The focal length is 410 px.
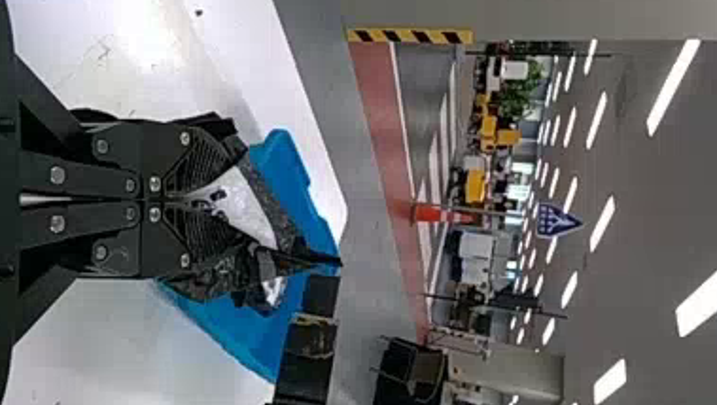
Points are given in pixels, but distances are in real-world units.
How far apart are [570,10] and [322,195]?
2.046 m

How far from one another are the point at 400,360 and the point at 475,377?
8.314 ft

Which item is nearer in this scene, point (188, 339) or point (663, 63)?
point (188, 339)

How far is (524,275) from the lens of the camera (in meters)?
8.201

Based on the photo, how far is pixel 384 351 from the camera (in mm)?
4793

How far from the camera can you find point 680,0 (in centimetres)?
194.3

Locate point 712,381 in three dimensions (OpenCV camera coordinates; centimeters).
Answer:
(252.2, 127.7, 287.2)

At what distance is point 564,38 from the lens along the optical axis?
224.7 centimetres

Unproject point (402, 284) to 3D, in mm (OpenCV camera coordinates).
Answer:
(564, 1063, 5291)

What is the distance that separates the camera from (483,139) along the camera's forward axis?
8919 millimetres

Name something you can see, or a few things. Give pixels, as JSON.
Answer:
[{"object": "crumpled black packet", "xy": [256, 205]}]

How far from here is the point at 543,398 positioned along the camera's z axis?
604.9 centimetres

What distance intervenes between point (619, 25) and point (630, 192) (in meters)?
3.525

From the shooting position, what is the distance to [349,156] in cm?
302.9

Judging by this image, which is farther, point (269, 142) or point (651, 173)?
point (651, 173)

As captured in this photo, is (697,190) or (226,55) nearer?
(226,55)

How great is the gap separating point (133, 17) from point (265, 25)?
21.6 centimetres

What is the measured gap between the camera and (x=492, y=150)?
29.412 ft
